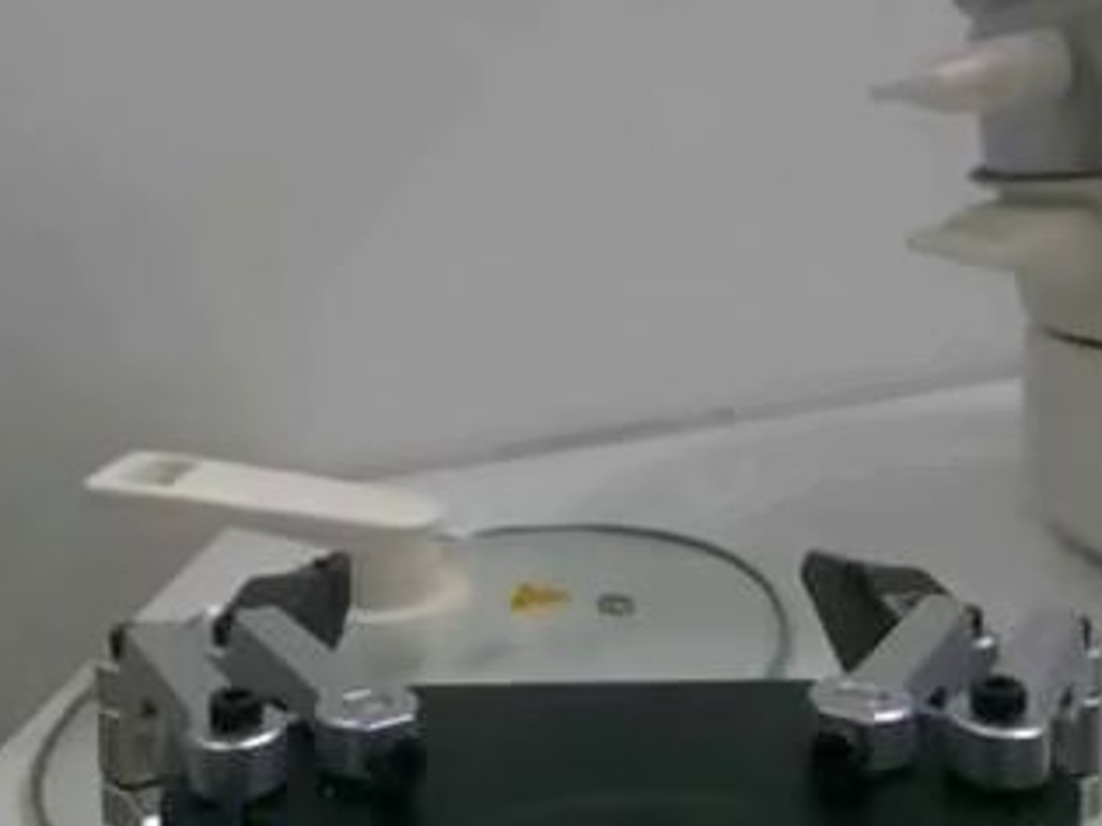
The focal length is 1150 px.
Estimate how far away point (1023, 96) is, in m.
0.390
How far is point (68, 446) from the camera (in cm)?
81.7
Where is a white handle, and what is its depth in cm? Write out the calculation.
Position in the image: (1005, 71)
Endpoints: (880, 97), (1068, 60)
Size in the image = √((1068 − 880)² + (97 − 60)²) = 192 px
Actual size ≈ 6.8 cm
Distance from the camera = focal length × actual size / size in the image = 1150 × 6.8 / 192 = 40.7 cm
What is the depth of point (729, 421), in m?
0.749
